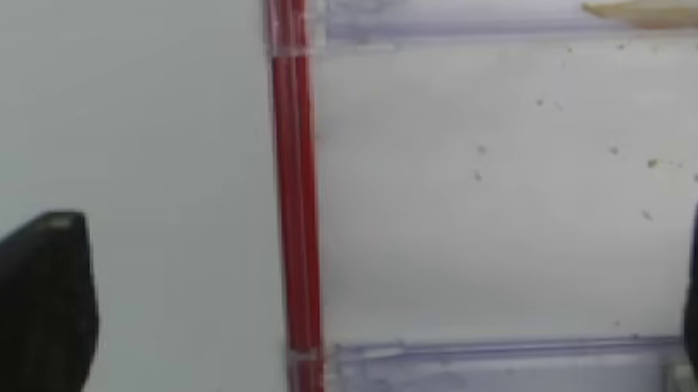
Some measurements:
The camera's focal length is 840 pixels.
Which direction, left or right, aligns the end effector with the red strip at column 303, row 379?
To bring the tool in line with the red strip at column 303, row 379, nudge it left.

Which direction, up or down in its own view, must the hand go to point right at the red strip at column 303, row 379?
In my own camera frame, to point at the red strip at column 303, row 379 I have to go down.

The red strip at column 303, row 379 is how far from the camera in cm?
The scene depth at the red strip at column 303, row 379 is 27.5 centimeters.

